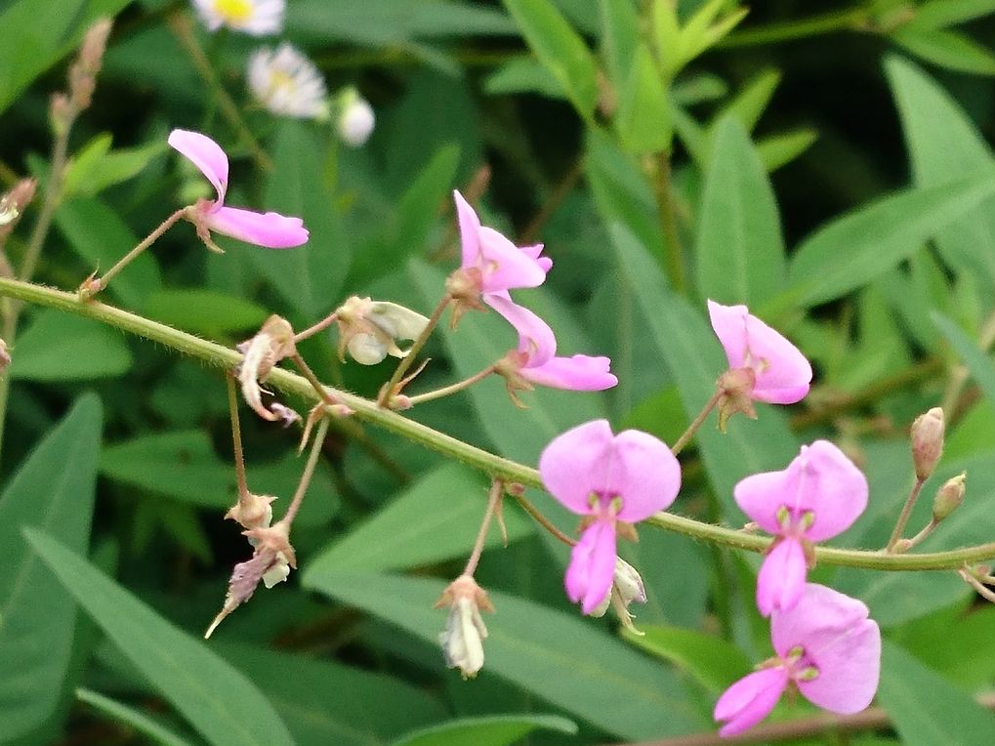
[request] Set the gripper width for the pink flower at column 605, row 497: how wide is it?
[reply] 0.3 inches
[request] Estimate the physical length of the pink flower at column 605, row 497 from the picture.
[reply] 0.4 inches
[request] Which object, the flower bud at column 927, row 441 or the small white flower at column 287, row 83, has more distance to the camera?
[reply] the small white flower
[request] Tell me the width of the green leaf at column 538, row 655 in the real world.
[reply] 0.4 inches
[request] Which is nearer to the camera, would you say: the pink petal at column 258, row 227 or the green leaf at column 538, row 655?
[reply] the pink petal
